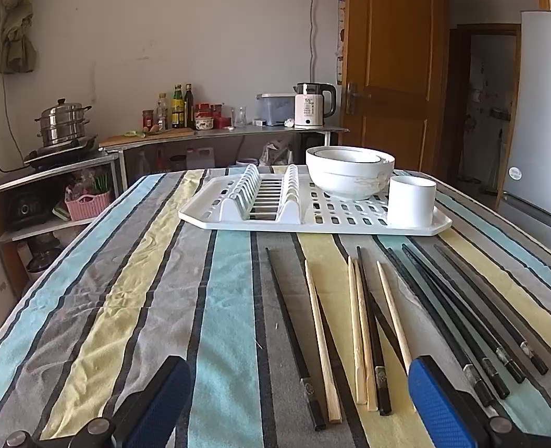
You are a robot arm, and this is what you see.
Taking depth into account, the spot at (51, 394) and the spot at (418, 245) are forty-two centimetres apart.
The image puts the spot at (460, 95) at a depth of two hundred ninety centimetres.
The spot at (418, 245) lies at roughly thirty-nine centimetres from the camera.
In camera coordinates, the spot at (51, 394) has a depth of sixteen centimetres.
The distance from the spot at (37, 353) to the spot at (393, 57) is two hundred centimetres.
The spot at (393, 57) is at a depth of one hundred sixty-two centimetres.
Of the two, the spot at (207, 208) and the spot at (37, 353), the farther is the spot at (207, 208).
The distance from the camera to the spot at (258, 153) comes out to one hundred ninety-two centimetres.
